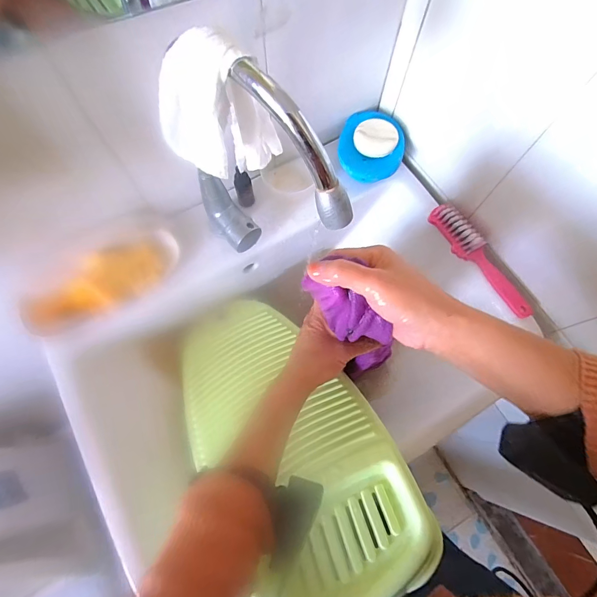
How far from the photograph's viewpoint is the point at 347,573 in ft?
1.213

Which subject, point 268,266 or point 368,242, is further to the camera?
point 368,242

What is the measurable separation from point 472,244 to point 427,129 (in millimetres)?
178

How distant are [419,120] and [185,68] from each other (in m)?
0.406

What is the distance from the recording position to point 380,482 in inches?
16.38

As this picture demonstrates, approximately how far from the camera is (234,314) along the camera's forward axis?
1.940 ft

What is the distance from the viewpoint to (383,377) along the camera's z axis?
1.866 feet

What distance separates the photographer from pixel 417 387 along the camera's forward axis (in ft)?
1.728

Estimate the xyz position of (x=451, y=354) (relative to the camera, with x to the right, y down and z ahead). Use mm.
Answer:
(124, 45, 298)

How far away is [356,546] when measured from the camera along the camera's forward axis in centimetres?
38.4

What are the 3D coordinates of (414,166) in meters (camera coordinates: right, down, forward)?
(0.186, -0.212, 0.587)

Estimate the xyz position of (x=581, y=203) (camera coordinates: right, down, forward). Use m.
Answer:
(0.298, -0.100, 0.386)

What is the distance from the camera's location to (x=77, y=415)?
17.53 inches

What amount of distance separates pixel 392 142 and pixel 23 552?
115.9cm

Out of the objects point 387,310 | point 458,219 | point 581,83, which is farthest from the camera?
point 458,219

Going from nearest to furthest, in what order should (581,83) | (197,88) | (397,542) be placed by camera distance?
(197,88) → (581,83) → (397,542)

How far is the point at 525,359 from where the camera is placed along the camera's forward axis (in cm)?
27.3

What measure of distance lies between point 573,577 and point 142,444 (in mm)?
1282

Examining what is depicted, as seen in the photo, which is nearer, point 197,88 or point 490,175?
point 197,88

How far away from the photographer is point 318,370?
380 millimetres

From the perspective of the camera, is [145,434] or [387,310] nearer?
[387,310]

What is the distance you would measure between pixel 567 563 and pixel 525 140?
1253 millimetres

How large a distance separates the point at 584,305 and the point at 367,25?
44.4 centimetres
